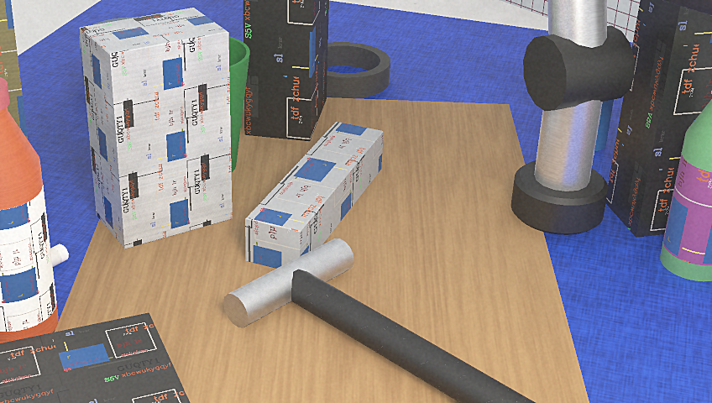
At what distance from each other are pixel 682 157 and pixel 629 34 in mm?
2919

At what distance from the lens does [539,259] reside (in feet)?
2.949

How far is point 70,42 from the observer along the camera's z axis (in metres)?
1.263

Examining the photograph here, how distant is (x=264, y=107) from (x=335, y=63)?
0.199 m

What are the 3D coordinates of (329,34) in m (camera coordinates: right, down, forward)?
(-0.031, -0.198, 1.316)

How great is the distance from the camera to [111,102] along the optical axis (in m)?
0.827

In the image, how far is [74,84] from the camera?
3.820ft

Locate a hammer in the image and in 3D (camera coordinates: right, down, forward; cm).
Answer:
(361, 323), at (0.4, 8.6, 77.8)

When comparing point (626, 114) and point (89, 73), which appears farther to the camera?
point (626, 114)

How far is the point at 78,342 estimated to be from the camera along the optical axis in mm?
767

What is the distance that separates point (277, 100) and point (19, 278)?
368 millimetres

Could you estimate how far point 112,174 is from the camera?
866mm

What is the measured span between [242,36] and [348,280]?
20.53 inches

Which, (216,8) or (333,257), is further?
(216,8)

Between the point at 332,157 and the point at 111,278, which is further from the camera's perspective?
the point at 332,157

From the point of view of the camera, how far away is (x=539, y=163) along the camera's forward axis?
36.72 inches

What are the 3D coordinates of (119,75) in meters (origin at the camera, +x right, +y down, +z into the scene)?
(-0.174, -0.093, 0.816)

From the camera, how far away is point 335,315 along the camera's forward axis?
791 mm
